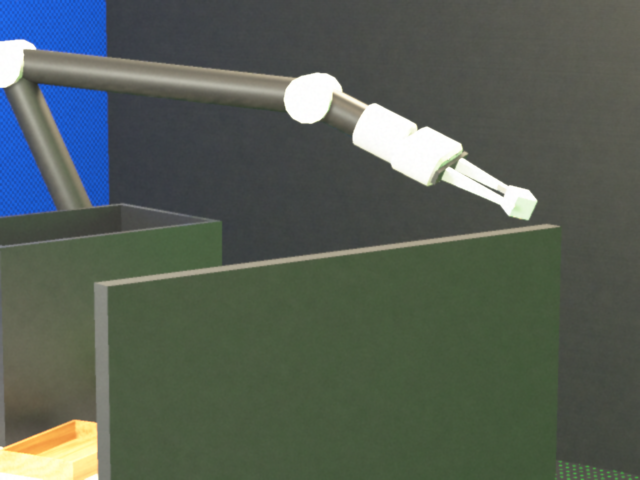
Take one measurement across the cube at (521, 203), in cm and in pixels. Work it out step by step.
Actual size ≈ 3.6 cm
Opposite edges: (504, 198), (533, 207)
Size in pixels = √((533 - 504)² + (207 - 198)²) = 30 px
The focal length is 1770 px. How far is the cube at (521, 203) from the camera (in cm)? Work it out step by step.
Distance = focal length · actual size / size in pixels = 1770 · 3.6 / 30 = 212.4 cm
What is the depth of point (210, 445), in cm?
150.5
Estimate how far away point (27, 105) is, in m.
2.264
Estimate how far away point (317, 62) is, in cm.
554.2
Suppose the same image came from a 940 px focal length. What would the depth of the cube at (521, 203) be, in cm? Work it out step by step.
Distance = focal length · actual size / size in pixels = 940 · 3.6 / 30 = 112.8 cm
